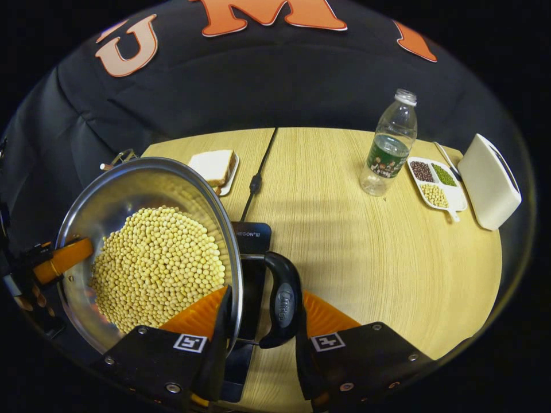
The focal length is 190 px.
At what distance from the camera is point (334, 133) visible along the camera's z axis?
1.619 feet

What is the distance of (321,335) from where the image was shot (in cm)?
7.4

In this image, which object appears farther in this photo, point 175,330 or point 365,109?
point 365,109

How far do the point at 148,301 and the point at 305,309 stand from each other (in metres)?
0.17

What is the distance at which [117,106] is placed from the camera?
0.43 metres

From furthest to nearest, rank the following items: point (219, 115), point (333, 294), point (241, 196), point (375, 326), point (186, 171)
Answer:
point (219, 115), point (241, 196), point (333, 294), point (186, 171), point (375, 326)

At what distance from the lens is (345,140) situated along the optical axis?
472 mm

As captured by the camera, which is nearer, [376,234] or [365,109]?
[376,234]

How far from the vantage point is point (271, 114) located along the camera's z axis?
573mm

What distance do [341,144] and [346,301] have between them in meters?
0.42

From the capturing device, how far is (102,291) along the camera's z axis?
0.14 meters

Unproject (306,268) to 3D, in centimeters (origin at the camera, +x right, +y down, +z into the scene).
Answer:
(5.3, 11.3, 29.5)

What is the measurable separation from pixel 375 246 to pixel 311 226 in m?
0.13

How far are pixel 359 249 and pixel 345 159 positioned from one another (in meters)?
0.25

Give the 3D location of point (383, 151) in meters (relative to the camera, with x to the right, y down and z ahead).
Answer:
(0.175, -0.104, 0.258)

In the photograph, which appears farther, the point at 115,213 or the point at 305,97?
the point at 305,97

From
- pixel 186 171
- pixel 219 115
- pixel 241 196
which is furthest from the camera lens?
pixel 219 115

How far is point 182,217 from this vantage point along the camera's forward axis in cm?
19.5

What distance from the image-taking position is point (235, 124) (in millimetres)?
610

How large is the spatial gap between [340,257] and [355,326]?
232 mm

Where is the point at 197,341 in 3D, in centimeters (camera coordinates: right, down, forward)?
(-3.4, 7.0, 6.0)

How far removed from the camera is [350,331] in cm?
6.9

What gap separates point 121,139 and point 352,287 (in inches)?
40.15
